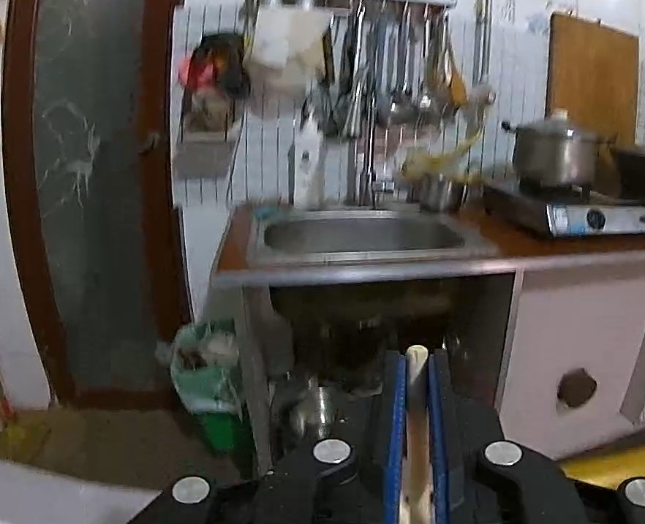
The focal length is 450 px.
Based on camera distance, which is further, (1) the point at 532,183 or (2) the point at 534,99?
(2) the point at 534,99

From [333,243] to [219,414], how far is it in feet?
1.710

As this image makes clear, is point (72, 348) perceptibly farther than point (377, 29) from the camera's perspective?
Yes

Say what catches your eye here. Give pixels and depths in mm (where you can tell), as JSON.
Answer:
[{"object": "yellow utensil holder", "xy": [623, 458], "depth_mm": 147}, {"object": "green-lined bin", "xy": [207, 373], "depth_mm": 1094}, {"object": "thin wooden stick", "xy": [415, 446]}]

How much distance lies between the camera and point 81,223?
1.325 metres

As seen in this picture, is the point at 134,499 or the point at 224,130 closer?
the point at 134,499

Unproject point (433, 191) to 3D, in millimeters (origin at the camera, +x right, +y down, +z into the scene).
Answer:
(318, -205, 1273)

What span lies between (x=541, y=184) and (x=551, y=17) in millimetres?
684

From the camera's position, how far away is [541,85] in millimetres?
1304

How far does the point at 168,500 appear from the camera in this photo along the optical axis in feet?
0.224

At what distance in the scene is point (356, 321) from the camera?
956mm

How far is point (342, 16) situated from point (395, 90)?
0.876ft

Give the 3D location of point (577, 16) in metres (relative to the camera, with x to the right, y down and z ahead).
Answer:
(0.853, -0.880, 1.232)

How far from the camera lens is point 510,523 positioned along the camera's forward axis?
0.202 ft

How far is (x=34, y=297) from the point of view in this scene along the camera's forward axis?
1.368 m

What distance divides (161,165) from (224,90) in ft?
1.020

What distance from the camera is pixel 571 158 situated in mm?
994

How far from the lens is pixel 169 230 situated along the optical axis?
4.409 feet
